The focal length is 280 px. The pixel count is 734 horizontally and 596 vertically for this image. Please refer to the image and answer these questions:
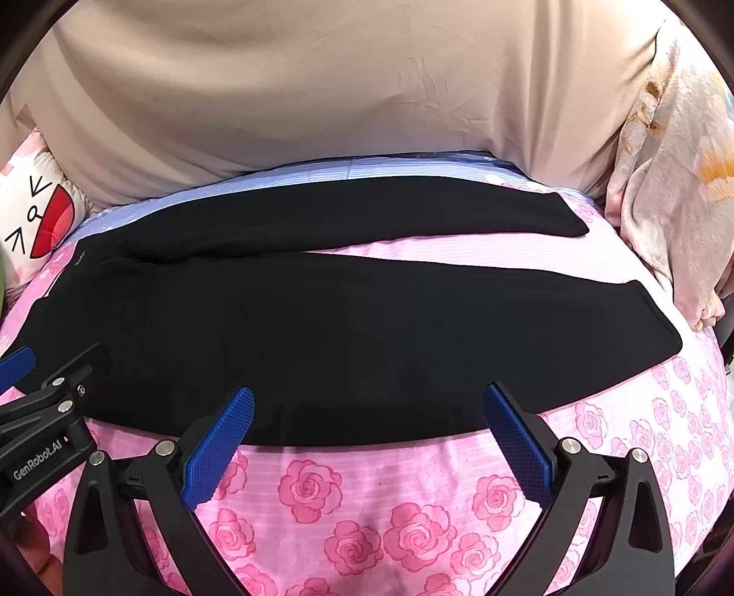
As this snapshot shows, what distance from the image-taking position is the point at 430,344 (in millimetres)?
200

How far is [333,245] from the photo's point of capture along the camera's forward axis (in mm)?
272

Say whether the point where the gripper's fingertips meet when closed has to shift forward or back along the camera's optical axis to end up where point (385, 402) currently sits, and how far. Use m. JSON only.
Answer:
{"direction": "forward", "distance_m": 0.043}

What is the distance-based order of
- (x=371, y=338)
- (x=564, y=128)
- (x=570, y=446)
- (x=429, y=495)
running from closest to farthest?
(x=570, y=446), (x=429, y=495), (x=371, y=338), (x=564, y=128)

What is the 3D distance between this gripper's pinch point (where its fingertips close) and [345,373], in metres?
0.060

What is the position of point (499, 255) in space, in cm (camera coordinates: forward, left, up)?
(27.7, -14.0, 5.3)

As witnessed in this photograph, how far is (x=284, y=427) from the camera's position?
15.9cm

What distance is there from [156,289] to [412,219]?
0.284 metres

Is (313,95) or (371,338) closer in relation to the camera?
(371,338)

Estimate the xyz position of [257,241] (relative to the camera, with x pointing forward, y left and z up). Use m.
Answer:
(0.262, 0.111, 0.064)

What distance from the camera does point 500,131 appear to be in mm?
378

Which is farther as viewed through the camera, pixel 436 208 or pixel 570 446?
pixel 436 208

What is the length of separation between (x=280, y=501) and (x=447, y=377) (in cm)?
13.4

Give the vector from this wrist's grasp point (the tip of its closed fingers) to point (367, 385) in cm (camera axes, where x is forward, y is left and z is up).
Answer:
(5.1, 0.2, -1.6)

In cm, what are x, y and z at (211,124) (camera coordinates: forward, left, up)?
(31.9, 24.4, 28.1)

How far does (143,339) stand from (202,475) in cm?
20.7

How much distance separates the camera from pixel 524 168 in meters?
0.424

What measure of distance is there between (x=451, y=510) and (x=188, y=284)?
0.941 feet

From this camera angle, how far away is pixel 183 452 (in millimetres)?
63

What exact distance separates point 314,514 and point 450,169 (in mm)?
509

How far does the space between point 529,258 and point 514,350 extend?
13.9 centimetres

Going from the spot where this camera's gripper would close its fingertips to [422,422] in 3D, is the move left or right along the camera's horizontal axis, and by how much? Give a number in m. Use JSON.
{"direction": "right", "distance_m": 0.032}

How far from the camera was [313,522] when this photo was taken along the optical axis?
0.389ft

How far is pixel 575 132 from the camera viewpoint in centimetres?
32.2

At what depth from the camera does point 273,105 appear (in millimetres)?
319

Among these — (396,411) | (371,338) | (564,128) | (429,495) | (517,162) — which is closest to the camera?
(429,495)

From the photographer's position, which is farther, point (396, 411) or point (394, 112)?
point (394, 112)
